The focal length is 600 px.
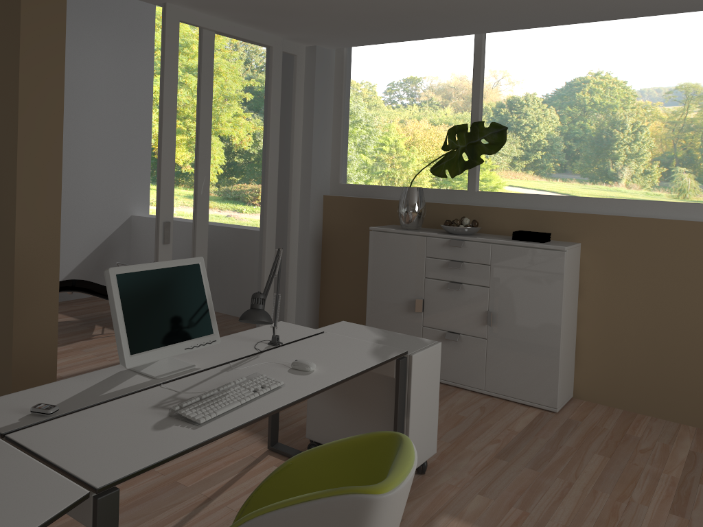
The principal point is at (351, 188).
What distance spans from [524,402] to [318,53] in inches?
129

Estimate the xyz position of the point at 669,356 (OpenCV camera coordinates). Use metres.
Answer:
(2.05, 1.08, 3.91)

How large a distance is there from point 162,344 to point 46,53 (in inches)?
75.4

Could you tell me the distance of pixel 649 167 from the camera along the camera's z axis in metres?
4.07

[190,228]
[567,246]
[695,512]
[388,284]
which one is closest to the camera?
[695,512]

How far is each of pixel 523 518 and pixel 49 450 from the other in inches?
80.7

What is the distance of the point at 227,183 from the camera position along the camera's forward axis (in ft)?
15.3

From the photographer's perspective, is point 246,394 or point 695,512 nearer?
point 246,394

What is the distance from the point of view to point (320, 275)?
5.54 meters

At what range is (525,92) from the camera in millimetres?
4556

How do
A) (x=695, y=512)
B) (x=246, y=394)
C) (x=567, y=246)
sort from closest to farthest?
(x=246, y=394) < (x=695, y=512) < (x=567, y=246)

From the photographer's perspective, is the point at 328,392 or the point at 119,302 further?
the point at 328,392

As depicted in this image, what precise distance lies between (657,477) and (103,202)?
5918mm

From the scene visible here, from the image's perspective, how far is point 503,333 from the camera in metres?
4.15

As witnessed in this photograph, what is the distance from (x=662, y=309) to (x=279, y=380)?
2.77 meters

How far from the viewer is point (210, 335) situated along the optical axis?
8.46 ft

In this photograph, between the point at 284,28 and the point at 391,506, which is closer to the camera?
the point at 391,506

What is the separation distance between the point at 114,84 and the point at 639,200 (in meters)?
5.58

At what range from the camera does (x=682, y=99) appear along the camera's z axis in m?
3.96

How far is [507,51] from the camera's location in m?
4.64

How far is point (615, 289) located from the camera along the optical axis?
4.09 meters

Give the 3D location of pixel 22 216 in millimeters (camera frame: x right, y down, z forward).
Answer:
(-1788, 150, 3282)

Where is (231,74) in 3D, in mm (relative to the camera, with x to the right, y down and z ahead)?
(-922, -880, 4648)
